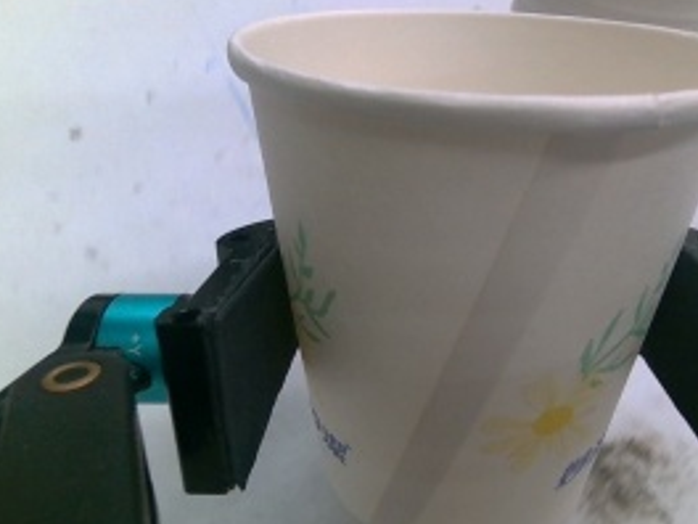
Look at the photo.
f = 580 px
At what distance from the camera does pixel <411, 258> appear? Answer: 2.5 in.
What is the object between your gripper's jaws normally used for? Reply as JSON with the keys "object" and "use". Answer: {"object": "paper cup", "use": "holding drinks"}
What is the depth value of pixel <218, 38>? Answer: It's about 10.9 in away.
Say the depth of the single paper cup seen at <490, 284>. Answer: The single paper cup seen at <490, 284> sits about 2.5 in away.
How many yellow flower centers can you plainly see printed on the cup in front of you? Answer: One
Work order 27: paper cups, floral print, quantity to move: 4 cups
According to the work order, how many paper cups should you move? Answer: 4 cups
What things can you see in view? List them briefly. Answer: Paper cup, black gripper jaws, part of another pale object behind, white surface
